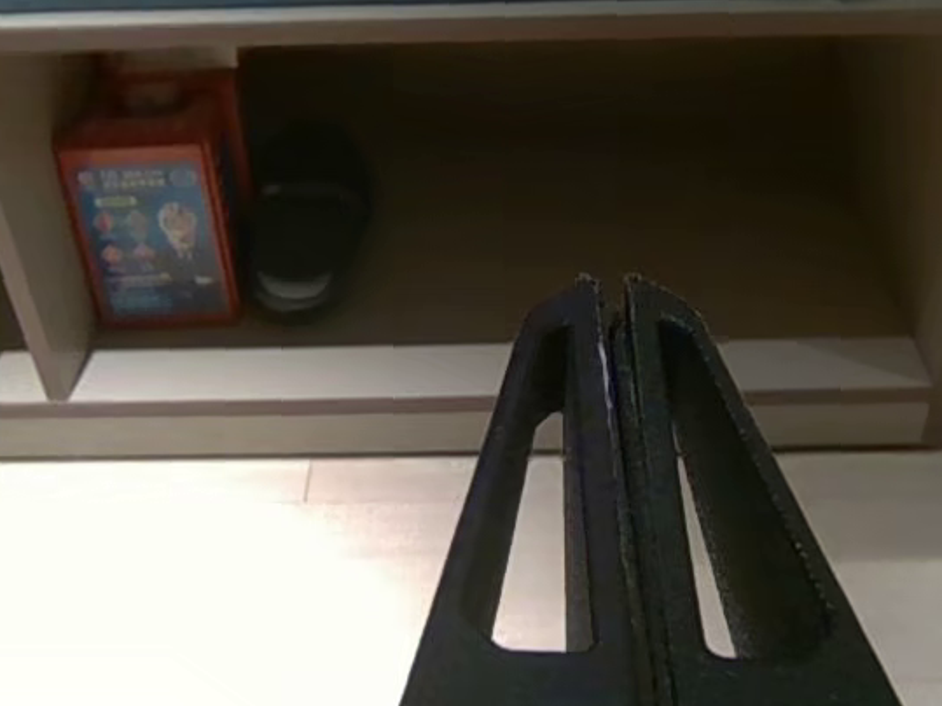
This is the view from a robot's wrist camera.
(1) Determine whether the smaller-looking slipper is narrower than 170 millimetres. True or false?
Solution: true
